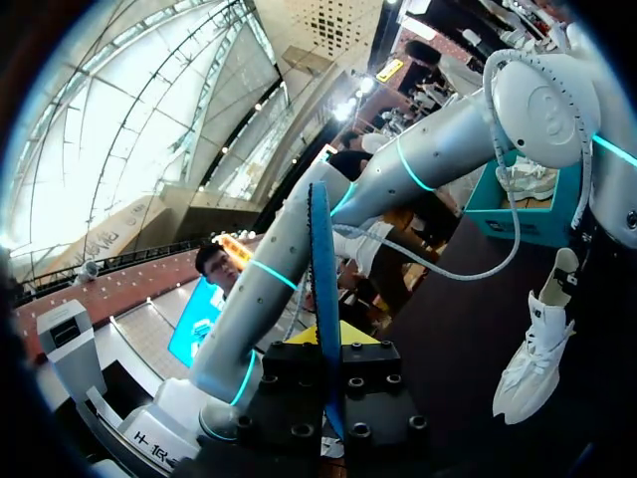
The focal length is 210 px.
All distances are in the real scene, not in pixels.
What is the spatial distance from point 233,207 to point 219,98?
3.621 meters

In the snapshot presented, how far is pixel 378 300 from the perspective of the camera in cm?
202.8

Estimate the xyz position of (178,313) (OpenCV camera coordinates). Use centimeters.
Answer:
(-226.6, 100.1, 234.4)

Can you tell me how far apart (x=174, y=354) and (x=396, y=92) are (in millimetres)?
6937

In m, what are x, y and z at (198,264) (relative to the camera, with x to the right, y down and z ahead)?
(-0.712, 0.103, 0.943)

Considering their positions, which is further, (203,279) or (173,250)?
(173,250)

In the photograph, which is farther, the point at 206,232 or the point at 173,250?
the point at 206,232

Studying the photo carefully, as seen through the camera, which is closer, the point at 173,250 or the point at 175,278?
the point at 175,278

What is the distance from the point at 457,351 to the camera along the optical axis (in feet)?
1.497

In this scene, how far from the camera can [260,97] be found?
4516 mm

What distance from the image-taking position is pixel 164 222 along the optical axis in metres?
3.889

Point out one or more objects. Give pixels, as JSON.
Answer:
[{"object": "insole", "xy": [323, 289]}, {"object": "shoe", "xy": [536, 344]}]

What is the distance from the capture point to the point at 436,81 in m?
3.559

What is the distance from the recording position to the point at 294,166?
7.131 meters

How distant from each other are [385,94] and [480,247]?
6027 mm

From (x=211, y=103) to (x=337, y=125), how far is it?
4.084 m

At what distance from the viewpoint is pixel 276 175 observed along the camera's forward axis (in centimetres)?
671.2

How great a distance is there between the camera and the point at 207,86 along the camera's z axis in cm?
287.1
